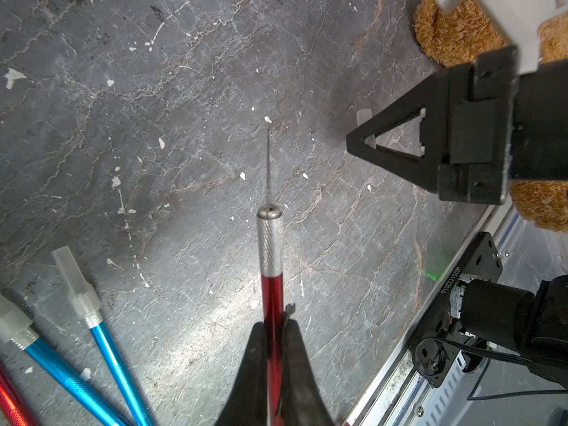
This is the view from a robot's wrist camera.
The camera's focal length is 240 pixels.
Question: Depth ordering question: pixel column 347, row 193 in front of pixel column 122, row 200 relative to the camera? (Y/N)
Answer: N

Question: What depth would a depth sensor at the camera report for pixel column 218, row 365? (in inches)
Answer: approximately 7.1 inches

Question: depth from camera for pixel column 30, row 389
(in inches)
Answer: approximately 5.2 inches

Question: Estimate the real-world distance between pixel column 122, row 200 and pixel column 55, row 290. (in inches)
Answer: approximately 2.4 inches

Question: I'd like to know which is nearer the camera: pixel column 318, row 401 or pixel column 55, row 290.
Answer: pixel column 318, row 401

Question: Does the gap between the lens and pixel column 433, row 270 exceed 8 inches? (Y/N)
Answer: Y

